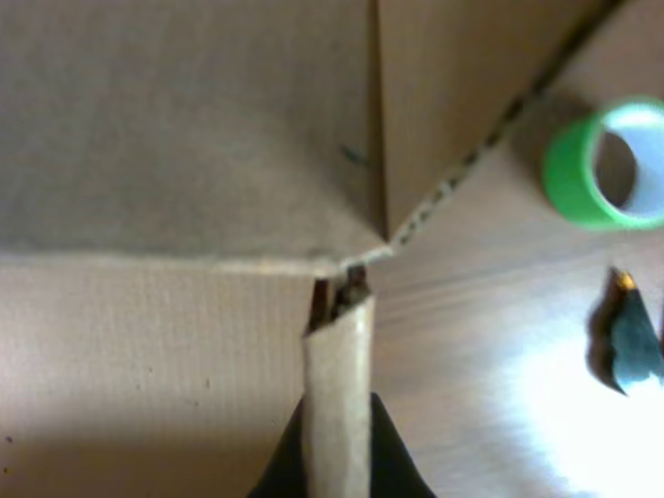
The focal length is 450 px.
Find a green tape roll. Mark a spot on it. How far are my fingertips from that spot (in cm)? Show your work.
Where the fingertips would meet: at (342, 409), depth ≈ 9.5 cm
Green tape roll: at (642, 119), depth ≈ 33.2 cm
Ahead = object depth − fingertip depth = 33.2 − 9.5 = 23.7 cm
Right of the fingertips ≈ 22.1 cm
Down from the fingertips ≈ -13.1 cm
Straight-line distance = √(ahead² + right² + down²) = √(23.7² + 22.1² + (-13.1)²) = 35.0 cm
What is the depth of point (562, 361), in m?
0.361
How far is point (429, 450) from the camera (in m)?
0.350
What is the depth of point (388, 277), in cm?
34.4
